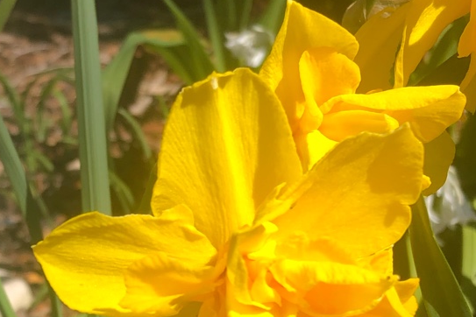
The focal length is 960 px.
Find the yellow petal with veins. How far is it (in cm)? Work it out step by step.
Location: (129, 264)
Edges: (38, 260), (216, 266)
Size in pixels = √((216 − 38)² + (266 − 260)²) = 178 px
Physical size ≈ 3.5 cm
Depth = focal length × physical size / size in pixels = 960 × 3.5 / 178 = 18.9 cm
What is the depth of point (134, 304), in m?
0.182
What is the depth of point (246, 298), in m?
0.181
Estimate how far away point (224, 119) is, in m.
0.190
